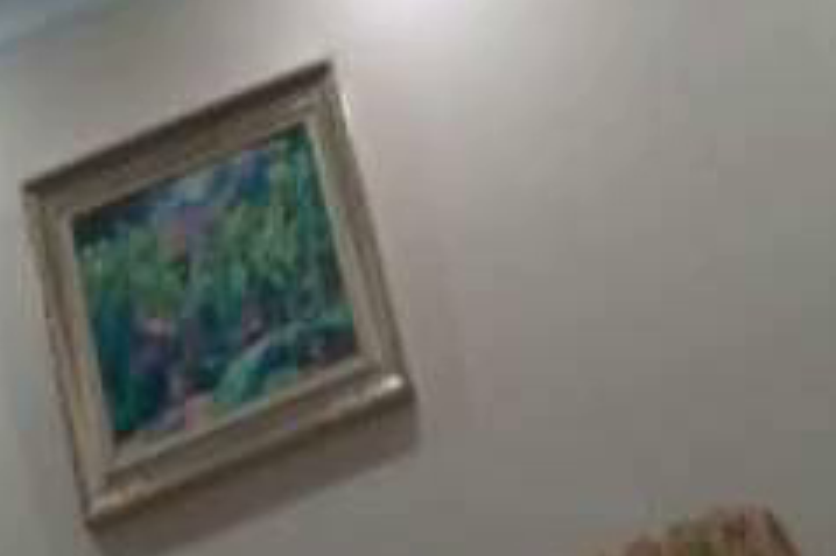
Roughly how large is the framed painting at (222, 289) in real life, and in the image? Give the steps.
Actual size ~ 80.9 cm
Edges: (50, 332), (376, 251)
Size in pixels = sqrt((376 - 50)**2 + (332 - 251)**2) = 336 px
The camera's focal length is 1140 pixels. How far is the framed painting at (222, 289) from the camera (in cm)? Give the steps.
Depth = focal length * actual size / size in pixels = 1140 * 80.9 / 336 = 274.5 cm
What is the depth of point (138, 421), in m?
2.74
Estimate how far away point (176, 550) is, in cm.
268.8
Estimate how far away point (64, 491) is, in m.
2.73
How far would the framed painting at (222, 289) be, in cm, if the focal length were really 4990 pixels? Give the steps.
Depth = focal length * actual size / size in pixels = 4990 * 80.9 / 336 = 1201.5 cm
